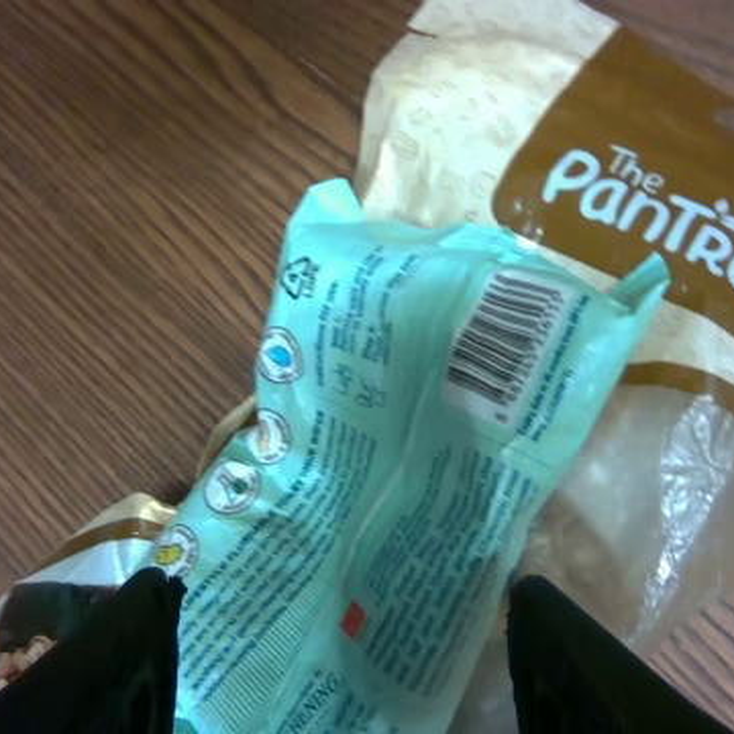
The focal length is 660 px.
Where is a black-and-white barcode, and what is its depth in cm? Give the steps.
Location: (510, 327)
Opposite edges: (468, 325), (537, 358)
Size in pixels = √((537 - 468)² + (358 - 325)²) = 76 px
True size ≈ 1.3 cm
Distance from the camera = focal length · true size / size in pixels = 660 · 1.3 / 76 = 11.3 cm
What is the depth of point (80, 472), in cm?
18.3
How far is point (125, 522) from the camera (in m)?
0.150
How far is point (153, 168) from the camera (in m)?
0.191
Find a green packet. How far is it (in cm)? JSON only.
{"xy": [445, 347], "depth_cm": 11.8}
